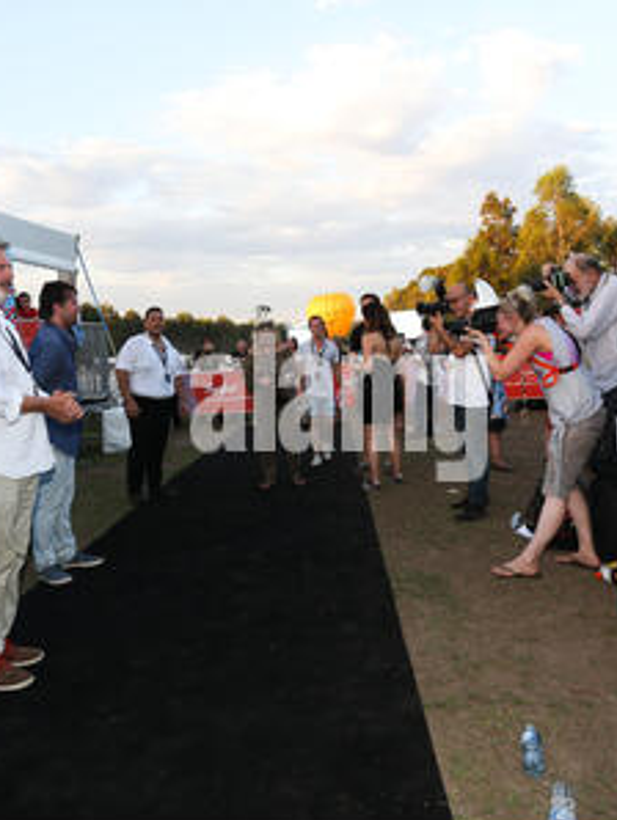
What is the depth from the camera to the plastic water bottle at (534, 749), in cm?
257.6
